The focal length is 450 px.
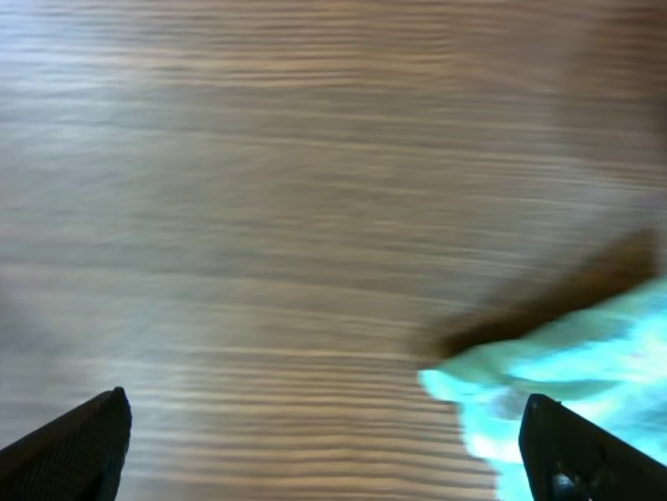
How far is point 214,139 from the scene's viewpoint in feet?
0.620

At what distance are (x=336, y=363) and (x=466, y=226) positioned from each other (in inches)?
3.45

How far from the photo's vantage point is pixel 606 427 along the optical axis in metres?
0.205

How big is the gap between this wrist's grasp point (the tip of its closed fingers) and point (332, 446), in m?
0.149

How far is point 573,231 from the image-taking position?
0.195 metres

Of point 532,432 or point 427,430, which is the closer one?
point 532,432

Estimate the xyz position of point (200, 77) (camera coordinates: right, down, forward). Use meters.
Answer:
(-0.054, -0.071, 0.182)

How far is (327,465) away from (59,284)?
16.0 centimetres

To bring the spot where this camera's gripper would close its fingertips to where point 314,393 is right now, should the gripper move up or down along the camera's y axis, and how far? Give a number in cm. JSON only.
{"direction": "down", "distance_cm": 3.5}

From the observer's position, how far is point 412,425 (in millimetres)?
224

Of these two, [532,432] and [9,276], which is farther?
[9,276]

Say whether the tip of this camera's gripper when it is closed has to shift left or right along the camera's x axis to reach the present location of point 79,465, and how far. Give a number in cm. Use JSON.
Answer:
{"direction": "left", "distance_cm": 4.2}

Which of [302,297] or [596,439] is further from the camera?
[302,297]

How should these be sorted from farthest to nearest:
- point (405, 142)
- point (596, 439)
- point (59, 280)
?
point (59, 280)
point (405, 142)
point (596, 439)

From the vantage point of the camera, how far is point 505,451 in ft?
0.656

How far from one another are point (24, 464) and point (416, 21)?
7.11 inches

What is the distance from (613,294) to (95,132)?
0.238 m

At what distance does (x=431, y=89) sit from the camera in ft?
0.595

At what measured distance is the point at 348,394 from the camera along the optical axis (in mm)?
220

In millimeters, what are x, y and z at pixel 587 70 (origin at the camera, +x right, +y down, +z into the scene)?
(100, -71, 178)

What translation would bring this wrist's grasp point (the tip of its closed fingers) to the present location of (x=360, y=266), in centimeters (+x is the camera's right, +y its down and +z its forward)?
(1.4, -2.7, 10.7)

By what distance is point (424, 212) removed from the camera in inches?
7.68

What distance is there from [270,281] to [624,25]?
0.176 metres

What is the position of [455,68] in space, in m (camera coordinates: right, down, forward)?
(0.048, -0.072, 0.179)

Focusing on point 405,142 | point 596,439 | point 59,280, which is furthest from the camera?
point 59,280

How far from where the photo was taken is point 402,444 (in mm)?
227

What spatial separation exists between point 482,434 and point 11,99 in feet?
0.818
